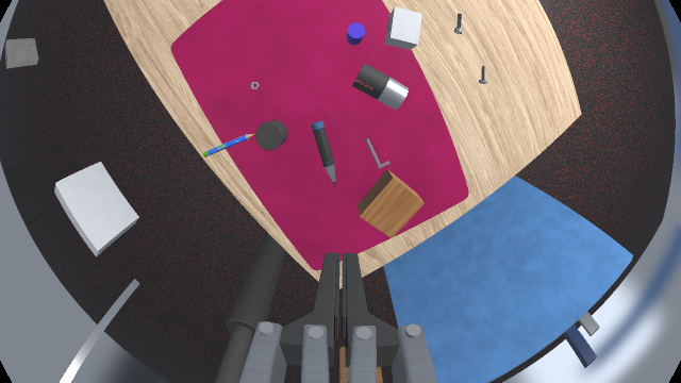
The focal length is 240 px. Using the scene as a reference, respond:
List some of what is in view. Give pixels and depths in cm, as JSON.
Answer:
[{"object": "battery", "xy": [380, 86], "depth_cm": 25.1}, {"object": "block", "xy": [389, 204], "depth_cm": 30.2}, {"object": "marker", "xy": [325, 149], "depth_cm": 29.6}, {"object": "pencil", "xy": [227, 145], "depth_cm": 29.9}, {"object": "cylinder", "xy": [271, 134], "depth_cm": 27.3}, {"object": "hex key", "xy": [375, 155], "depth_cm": 31.2}]

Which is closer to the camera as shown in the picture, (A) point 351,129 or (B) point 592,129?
(A) point 351,129

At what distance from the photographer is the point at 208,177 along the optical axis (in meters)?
0.974

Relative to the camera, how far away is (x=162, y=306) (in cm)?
136.7

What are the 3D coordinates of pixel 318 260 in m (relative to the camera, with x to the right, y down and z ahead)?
(-0.036, 0.114, 0.380)

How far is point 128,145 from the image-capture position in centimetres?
89.4

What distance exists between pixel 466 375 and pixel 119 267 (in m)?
2.234

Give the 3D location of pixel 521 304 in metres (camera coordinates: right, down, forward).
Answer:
(0.444, 0.277, 0.412)

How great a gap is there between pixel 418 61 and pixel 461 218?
704 mm

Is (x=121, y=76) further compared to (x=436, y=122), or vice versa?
(x=121, y=76)

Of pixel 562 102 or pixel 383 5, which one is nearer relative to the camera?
pixel 383 5

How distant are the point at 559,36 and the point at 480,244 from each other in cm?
125.3

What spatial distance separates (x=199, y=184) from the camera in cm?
98.7

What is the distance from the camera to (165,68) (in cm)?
25.7

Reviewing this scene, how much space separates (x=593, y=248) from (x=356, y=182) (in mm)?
643

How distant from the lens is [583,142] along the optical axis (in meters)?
0.901

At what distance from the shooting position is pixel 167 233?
1.094 m

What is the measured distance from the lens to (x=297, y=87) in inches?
11.04
